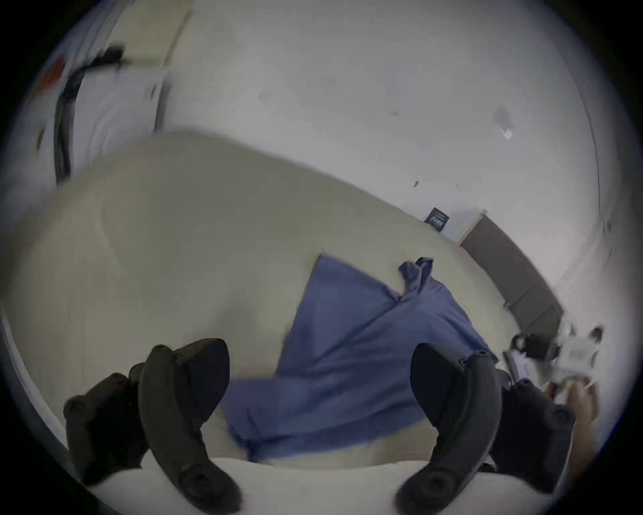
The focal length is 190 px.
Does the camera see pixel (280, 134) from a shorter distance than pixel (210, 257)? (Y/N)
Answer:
N.
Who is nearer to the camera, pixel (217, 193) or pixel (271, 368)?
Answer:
pixel (271, 368)
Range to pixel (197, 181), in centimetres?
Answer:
41.7
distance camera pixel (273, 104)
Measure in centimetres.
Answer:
72.5
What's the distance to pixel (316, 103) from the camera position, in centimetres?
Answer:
73.1
